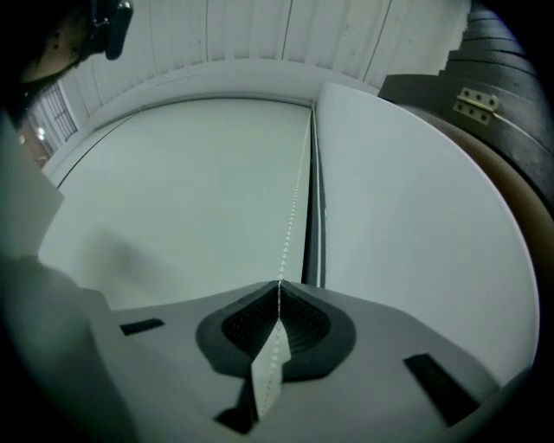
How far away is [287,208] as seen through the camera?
317mm

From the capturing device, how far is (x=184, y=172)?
12.84 inches

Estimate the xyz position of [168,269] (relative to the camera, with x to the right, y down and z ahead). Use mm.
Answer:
(-216, 100, 205)

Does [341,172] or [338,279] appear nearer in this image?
[338,279]

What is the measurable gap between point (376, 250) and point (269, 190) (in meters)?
0.272

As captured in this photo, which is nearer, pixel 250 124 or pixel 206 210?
pixel 206 210

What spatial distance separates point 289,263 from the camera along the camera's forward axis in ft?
0.836

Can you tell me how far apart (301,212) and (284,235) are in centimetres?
7.9

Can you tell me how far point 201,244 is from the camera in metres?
0.242

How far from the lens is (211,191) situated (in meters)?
0.308

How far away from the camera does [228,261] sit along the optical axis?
9.30 inches

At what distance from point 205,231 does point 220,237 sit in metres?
0.036

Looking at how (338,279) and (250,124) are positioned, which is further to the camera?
(250,124)

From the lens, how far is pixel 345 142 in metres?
0.252

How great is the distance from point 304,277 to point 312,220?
0.423 ft

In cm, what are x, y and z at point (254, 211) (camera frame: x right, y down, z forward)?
(-5.5, -1.7, 29.9)

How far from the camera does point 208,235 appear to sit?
0.830 feet
